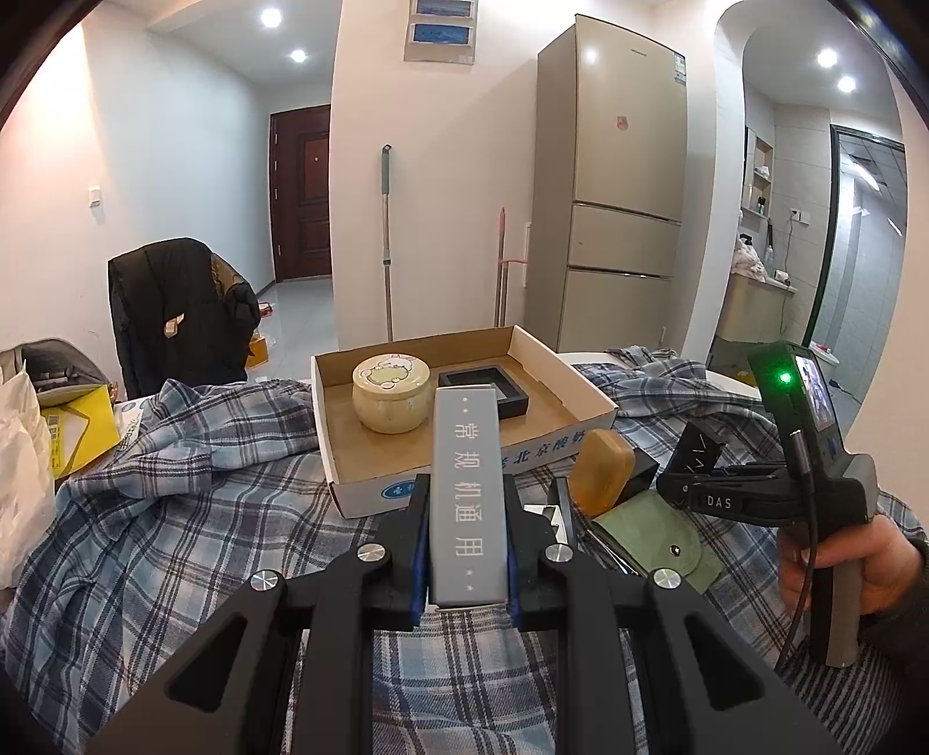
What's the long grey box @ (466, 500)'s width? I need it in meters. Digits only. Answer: 0.019
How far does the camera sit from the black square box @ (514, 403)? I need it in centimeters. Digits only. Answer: 33.5
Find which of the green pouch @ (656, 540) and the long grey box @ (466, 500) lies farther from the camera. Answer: green pouch
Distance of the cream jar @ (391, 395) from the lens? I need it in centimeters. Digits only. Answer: 28.7
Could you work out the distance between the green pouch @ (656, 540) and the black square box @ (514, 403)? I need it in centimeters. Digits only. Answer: 18.0
